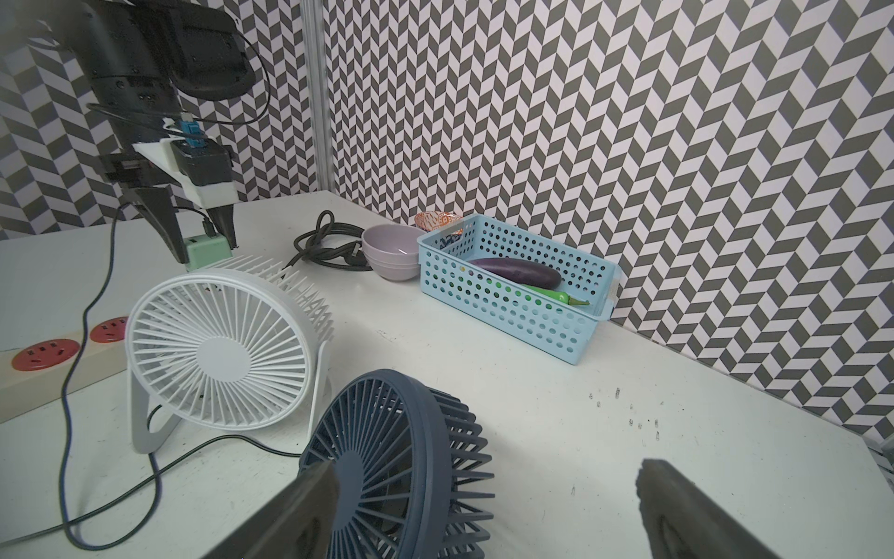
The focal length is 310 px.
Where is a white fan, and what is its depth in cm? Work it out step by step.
Pixel: (231, 329)
Opposite edges: (218, 262), (238, 430)
Apparent size = sqrt((238 - 218)**2 + (430 - 262)**2) = 169 px
True size ~ 13.1 cm
Distance = focal length * true size / apparent size = 310 * 13.1 / 169 = 24.0 cm
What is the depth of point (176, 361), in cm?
24.1
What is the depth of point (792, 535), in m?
0.298
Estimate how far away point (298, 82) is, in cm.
74.1
